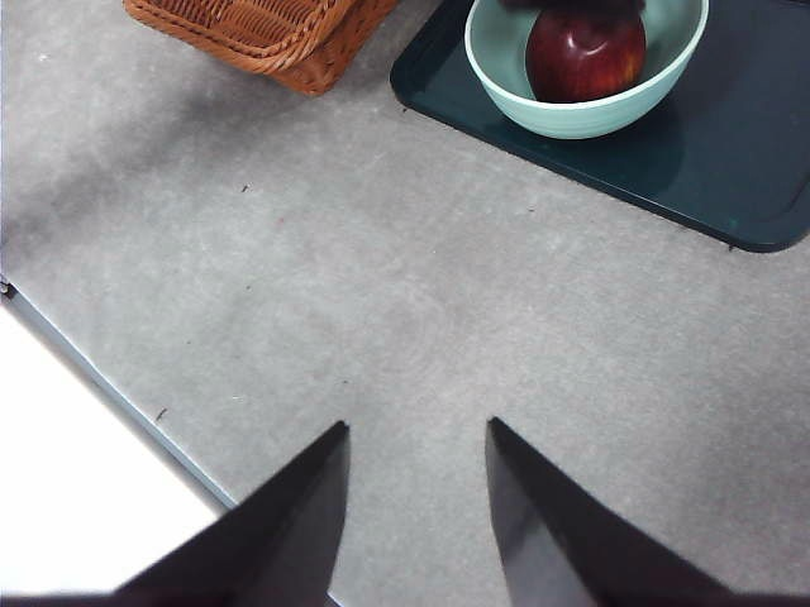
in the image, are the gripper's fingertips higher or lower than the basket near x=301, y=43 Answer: lower
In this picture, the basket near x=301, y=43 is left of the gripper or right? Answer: left
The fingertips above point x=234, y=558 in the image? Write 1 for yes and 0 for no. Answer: 1
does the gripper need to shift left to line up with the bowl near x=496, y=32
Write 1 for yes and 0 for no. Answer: 0
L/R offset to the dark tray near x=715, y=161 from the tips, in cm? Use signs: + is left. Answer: -15.8
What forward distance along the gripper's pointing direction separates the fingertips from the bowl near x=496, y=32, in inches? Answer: 10.2
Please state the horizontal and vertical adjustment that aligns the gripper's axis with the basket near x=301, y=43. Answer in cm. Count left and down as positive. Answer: (6.8, -9.2)
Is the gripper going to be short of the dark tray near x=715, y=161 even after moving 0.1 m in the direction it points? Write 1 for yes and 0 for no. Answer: 1
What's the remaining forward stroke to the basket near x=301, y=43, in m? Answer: 0.270
